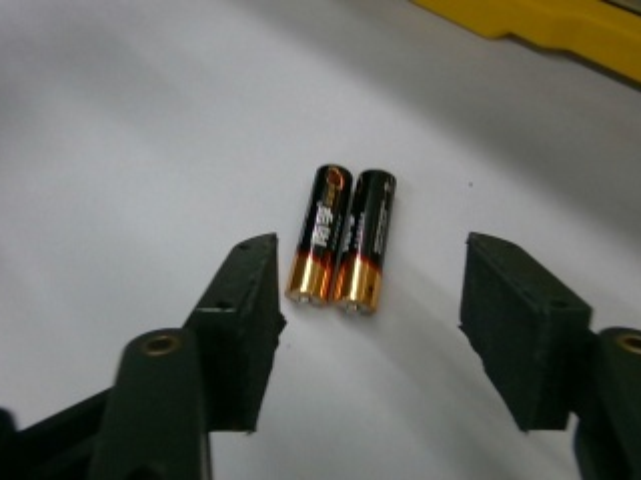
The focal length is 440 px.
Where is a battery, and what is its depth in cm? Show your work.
Location: (313, 265)
Edges: (304, 303), (338, 167)
Size in pixels = sqrt((338 - 304)^2 + (303 - 167)^2) = 140 px
Actual size: about 4.8 cm
Distance from the camera = focal length * actual size / size in pixels = 440 * 4.8 / 140 = 15.1 cm
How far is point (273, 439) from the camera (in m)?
0.126
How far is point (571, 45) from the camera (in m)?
0.165
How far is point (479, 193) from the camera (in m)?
0.154
